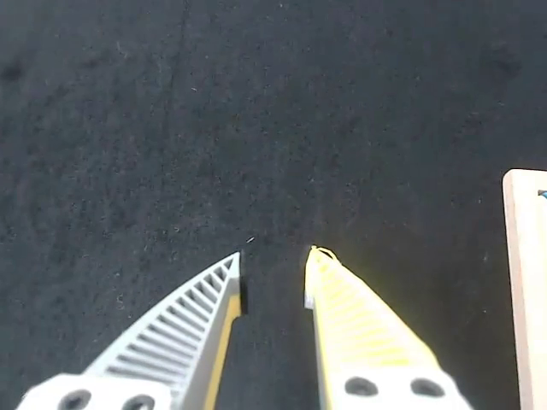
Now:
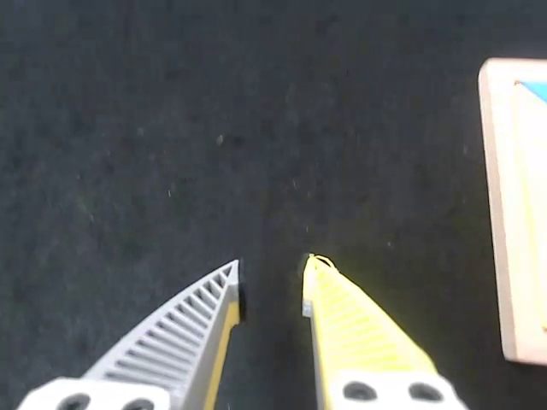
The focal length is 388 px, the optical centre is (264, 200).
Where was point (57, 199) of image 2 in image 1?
[96, 297]
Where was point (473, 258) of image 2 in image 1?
[488, 373]
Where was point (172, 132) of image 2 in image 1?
[204, 236]
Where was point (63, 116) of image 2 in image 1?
[106, 217]
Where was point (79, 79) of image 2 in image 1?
[122, 182]
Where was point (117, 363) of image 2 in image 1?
on the gripper
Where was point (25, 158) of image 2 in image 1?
[69, 255]
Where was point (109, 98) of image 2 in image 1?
[149, 201]
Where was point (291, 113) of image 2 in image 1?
[314, 221]
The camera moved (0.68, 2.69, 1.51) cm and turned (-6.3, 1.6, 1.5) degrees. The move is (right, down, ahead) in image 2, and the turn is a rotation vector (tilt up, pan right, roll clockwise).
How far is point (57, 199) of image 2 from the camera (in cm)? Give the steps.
In image 1: (96, 297)
Lens distortion: small
Without the rotation = (96, 297) rotated by (6.3, -1.6, -1.5) degrees = (89, 258)
Shift in y = 258 - 199 = 59 px
Pixels from centre = 258 - 200 = 58 px
Depth = (focal length * move down - pixels from centre * move ahead) / shift = (388 * 2.69 - 58 * 1.51) / 59 = (1043.72 - 87.58) / 59 = 956.14 / 59 = 16.2 cm
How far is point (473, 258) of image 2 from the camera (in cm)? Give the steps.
In image 1: (488, 373)
Lens distortion: small
Without the rotation = (488, 373) rotated by (6.3, -1.6, -1.5) degrees = (469, 317)
Shift in y = 317 - 258 = 59 px
Pixels from centre = 317 - 200 = 117 px
Depth = (focal length * move down - pixels from centre * move ahead) / shift = (388 * 2.69 - 117 * 1.51) / 59 = (1043.72 - 176.67) / 59 = 867.05 / 59 = 14.7 cm
